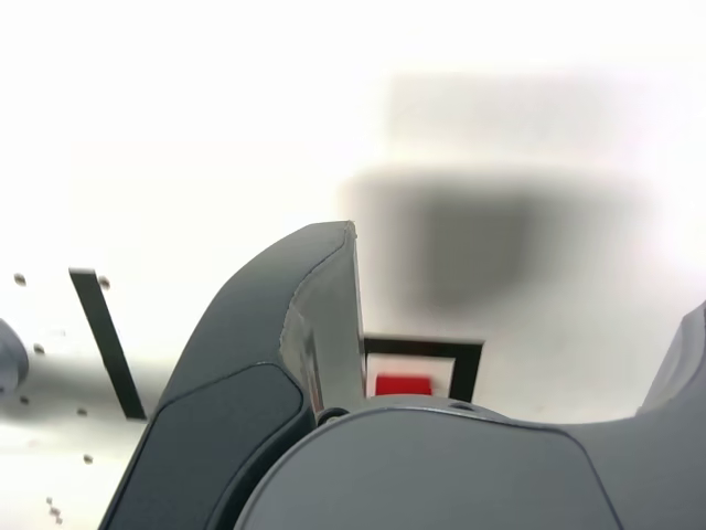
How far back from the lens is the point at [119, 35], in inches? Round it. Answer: 9 in
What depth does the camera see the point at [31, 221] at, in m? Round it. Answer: 0.28 m
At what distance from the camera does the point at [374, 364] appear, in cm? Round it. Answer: 31 cm
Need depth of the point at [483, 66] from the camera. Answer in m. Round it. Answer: 0.21 m
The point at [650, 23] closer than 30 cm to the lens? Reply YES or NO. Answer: YES
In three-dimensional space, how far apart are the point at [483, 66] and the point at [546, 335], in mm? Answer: 175 mm
